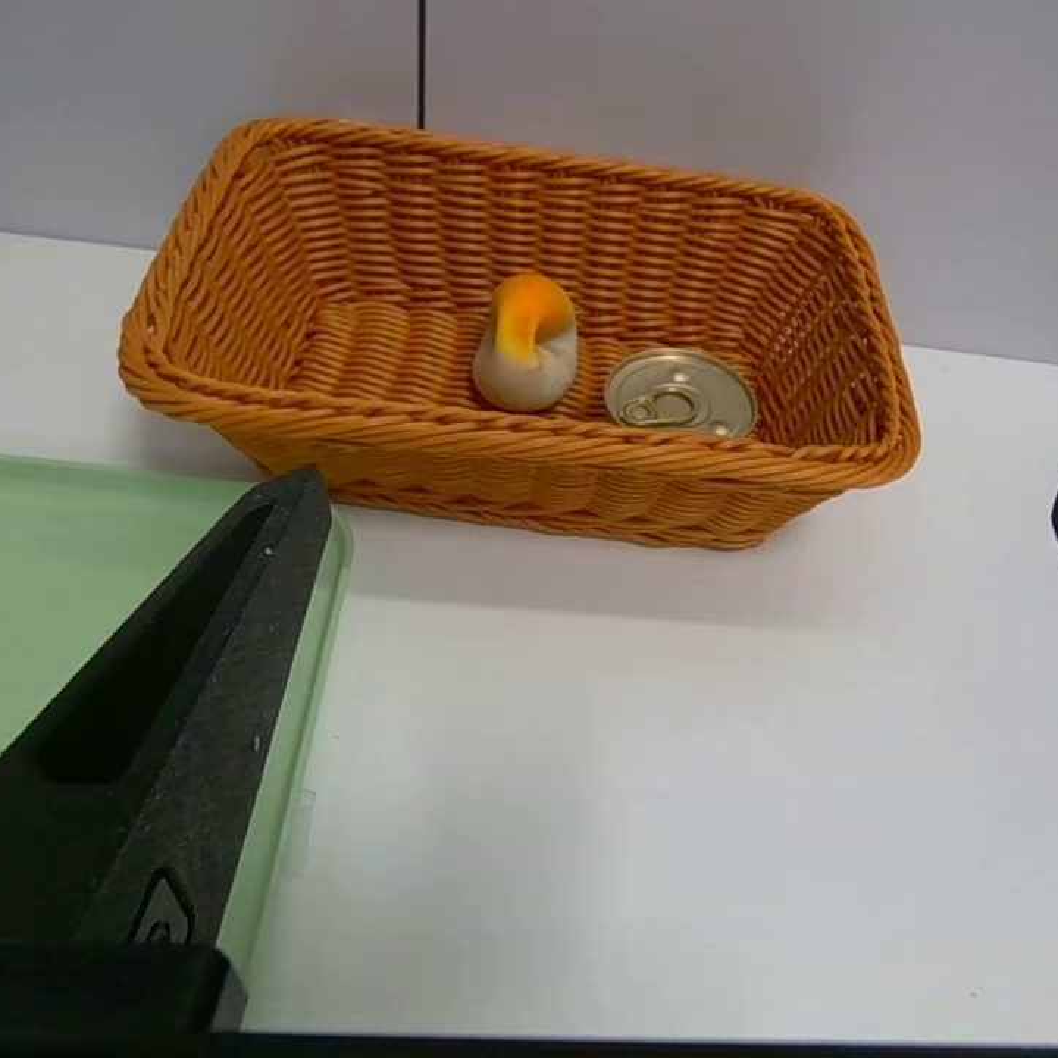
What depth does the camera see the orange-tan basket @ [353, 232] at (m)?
0.464
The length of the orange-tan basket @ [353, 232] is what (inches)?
11.6
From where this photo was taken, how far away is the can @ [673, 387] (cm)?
42.2
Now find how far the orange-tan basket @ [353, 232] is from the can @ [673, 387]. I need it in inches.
7.0
